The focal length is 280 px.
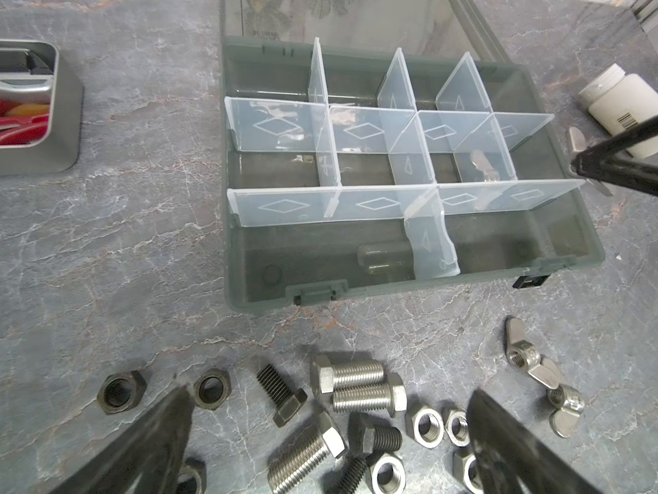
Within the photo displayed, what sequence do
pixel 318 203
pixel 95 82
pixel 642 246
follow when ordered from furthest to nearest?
pixel 642 246
pixel 95 82
pixel 318 203

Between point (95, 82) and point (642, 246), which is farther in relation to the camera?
point (642, 246)

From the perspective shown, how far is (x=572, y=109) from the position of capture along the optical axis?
1.167 ft

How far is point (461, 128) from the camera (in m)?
0.244

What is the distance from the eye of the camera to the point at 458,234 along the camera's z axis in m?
0.260

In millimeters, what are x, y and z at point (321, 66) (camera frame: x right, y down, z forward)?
(-6, -131, 212)

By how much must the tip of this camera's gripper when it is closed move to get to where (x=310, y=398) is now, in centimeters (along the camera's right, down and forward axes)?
(-1.2, 5.0, 9.9)

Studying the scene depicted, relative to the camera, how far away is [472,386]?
224 millimetres

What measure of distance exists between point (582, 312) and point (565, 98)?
26.4cm

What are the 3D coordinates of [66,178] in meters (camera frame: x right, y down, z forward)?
(-0.195, -0.048, 0.201)

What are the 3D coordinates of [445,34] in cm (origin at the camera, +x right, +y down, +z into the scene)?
(14.4, -24.8, 34.2)

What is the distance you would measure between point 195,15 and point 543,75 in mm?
424

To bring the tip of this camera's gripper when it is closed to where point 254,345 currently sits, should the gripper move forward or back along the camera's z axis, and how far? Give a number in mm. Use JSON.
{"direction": "forward", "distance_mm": 101}

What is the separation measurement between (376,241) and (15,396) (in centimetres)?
25.5

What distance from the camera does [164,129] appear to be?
0.229 m

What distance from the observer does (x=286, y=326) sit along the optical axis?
20.5 cm

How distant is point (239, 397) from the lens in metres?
0.186

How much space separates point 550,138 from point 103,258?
384mm

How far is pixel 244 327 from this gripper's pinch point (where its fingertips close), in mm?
120

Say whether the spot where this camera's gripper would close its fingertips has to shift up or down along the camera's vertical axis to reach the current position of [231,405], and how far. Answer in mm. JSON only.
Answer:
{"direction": "down", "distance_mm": 49}

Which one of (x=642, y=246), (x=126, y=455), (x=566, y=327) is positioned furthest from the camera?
(x=642, y=246)

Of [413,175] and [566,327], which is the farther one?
[566,327]

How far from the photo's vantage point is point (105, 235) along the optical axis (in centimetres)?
19.6

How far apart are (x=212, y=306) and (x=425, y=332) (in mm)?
167

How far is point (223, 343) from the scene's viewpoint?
0.193m

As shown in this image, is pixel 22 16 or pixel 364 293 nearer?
pixel 364 293

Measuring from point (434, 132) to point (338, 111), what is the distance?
0.097 m
